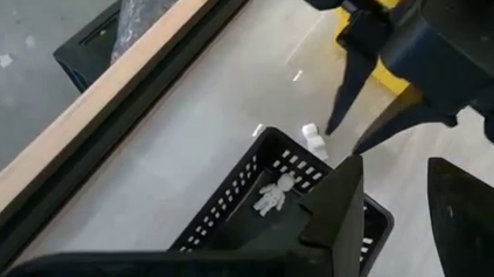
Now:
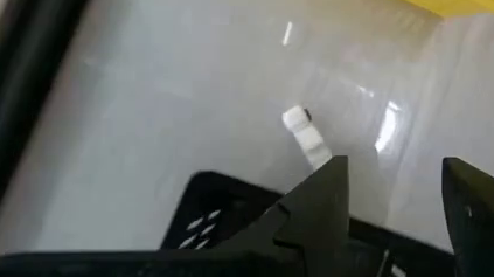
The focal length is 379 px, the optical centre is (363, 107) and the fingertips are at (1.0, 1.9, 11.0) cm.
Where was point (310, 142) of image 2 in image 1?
[316, 145]
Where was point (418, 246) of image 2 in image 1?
[374, 203]
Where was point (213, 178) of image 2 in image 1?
[275, 131]
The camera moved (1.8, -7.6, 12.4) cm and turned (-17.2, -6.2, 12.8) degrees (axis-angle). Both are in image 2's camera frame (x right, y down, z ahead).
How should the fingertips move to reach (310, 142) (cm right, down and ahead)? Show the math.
Match in image 1: (316, 145)
Lens distortion: small
Without the rotation = (316, 145) rotated by (17.2, 6.2, -12.8) degrees = (354, 36)
Disparity in y = 36 - 142 = -106 px
Pixels from centre = 36 - 107 = -71 px
Depth = (focal length × move down - pixels from centre × move ahead) / disparity = (379 × (-7.6) - (-71) × 12.4) / (-106) = (-2880.4 - (-880.4)) / (-106) = -2000 / (-106) = 18.9 cm
Right of the camera = (x - centre x) × depth / focal length = (310 - 363) × 18.9 / 379 = -2.6 cm
Down from the camera = (y - centre y) × depth / focal length = (142 - 107) × 18.9 / 379 = 1.7 cm
From the fingertips = (right, down, depth) - fingertips = (-2.6, 1.7, 18.9) - (1.0, 1.9, 11.0) = (-3.6, -0.2, 7.9) cm
Between the fingers? no
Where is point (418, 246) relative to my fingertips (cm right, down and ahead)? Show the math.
Match in image 1: (374, 203)
Lens distortion: small
Without the rotation = (374, 203) rotated by (17.2, 6.2, -12.8) degrees = (423, 79)
Disparity in y = 79 - 246 = -167 px
Pixels from centre = 79 - 107 = -28 px
Depth = (focal length × move down - pixels from centre × move ahead) / disparity = (379 × (-7.6) - (-28) × 12.4) / (-167) = (-2880.4 - (-347.2)) / (-167) = -2533.2 / (-167) = 15.2 cm
Right of the camera = (x - centre x) × depth / focal length = (418 - 363) × 15.2 / 379 = 2.2 cm
Down from the camera = (y - centre y) × depth / focal length = (246 - 107) × 15.2 / 379 = 5.6 cm
From the fingertips = (right, down, depth) - fingertips = (2.2, 5.6, 15.2) - (1.0, 1.9, 11.0) = (1.2, 3.7, 4.2) cm
Between the fingers? no
